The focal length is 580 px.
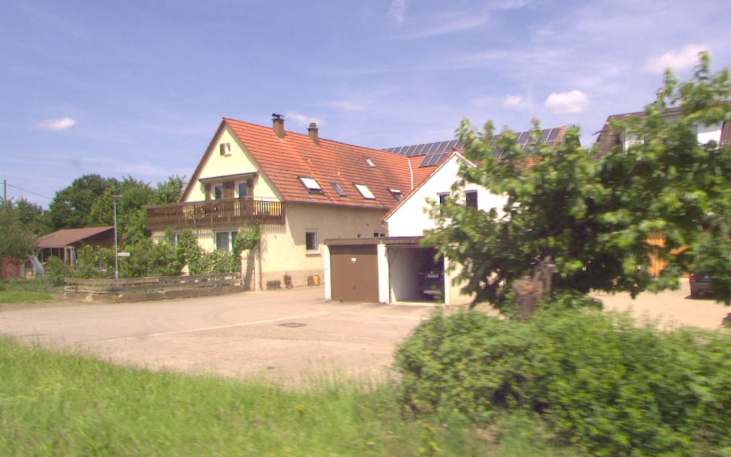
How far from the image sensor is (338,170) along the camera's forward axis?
125 ft

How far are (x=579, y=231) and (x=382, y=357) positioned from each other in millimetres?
5851

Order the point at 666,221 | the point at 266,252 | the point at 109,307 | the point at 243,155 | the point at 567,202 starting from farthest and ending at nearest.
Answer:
1. the point at 243,155
2. the point at 266,252
3. the point at 109,307
4. the point at 567,202
5. the point at 666,221

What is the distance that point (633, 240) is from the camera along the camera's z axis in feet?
19.0

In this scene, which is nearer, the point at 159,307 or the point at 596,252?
the point at 596,252

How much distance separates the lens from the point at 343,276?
78.7 ft

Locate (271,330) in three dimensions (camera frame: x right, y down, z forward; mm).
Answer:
(-2536, 2665, 16135)

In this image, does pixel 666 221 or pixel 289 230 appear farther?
pixel 289 230

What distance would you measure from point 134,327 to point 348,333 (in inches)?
238

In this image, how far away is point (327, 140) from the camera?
41.4m

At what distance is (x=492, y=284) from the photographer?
299 inches

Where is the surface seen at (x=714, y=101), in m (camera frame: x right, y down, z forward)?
(3.67, -1.29, 5.79)

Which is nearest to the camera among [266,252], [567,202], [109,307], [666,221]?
[666,221]

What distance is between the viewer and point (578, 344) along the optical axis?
16.1ft

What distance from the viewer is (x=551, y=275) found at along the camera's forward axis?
6103 millimetres

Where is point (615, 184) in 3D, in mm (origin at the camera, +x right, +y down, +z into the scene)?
(2960, -505, 6641)

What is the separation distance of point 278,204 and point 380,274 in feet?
35.7

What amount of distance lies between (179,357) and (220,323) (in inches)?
242

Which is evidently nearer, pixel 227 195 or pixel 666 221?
pixel 666 221

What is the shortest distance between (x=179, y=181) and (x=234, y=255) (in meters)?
14.0

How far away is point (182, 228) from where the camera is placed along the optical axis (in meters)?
34.4

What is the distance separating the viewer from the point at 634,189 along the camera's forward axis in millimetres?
6377

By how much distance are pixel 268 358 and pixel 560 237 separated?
671cm
